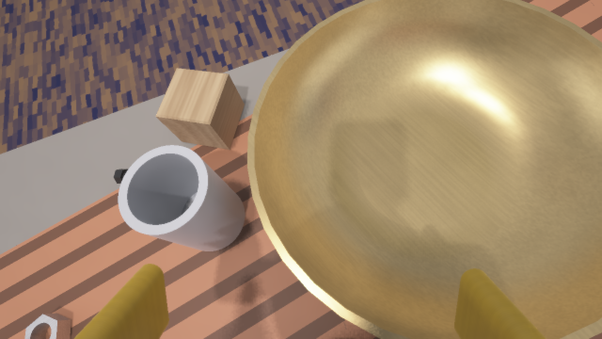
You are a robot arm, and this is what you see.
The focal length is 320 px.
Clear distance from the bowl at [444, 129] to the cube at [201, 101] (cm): 2.6
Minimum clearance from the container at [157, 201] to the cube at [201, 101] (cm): 2.2
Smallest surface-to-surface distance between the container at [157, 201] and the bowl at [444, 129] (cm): 1.3
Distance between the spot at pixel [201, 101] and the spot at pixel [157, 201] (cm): 5.4
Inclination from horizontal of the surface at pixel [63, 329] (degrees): 90
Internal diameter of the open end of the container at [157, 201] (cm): 2.9
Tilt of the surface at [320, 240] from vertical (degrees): 45
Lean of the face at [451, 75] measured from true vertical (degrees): 57
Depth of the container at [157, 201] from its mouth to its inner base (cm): 4.3
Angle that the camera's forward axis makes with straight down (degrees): 23
